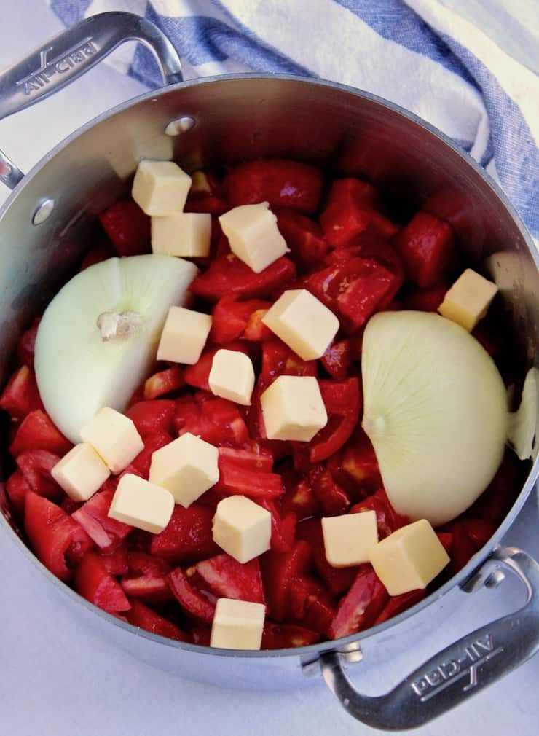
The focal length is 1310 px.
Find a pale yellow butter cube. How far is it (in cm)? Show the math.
Location: (408, 558)
Endpoints: (379, 578), (438, 538)
Size in pixels = √((438 − 379)² + (578 − 538)²) = 71 px
True size ≈ 2.6 cm
Distance from the camera = focal length × true size ÷ size in pixels = 1310 × 2.6 ÷ 71 = 48.0 cm
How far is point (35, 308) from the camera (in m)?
0.564
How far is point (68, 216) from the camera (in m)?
0.553
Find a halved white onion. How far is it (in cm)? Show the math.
Location: (431, 412)
Endpoints: (410, 310), (451, 518)
Size in pixels = √((451 − 410)² + (518 − 310)²) = 212 px
True size ≈ 8.3 cm
Distance from the camera = focal length × true size ÷ size in pixels = 1310 × 8.3 ÷ 212 = 51.3 cm
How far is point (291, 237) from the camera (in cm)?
56.2
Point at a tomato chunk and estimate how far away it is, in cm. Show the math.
Location: (242, 279)
Endpoints: (190, 285), (295, 273)
Size in pixels = √((295 − 190)² + (285 − 273)²) = 106 px
True size ≈ 4.4 cm
Distance from the camera = focal length × true size ÷ size in pixels = 1310 × 4.4 ÷ 106 = 54.4 cm
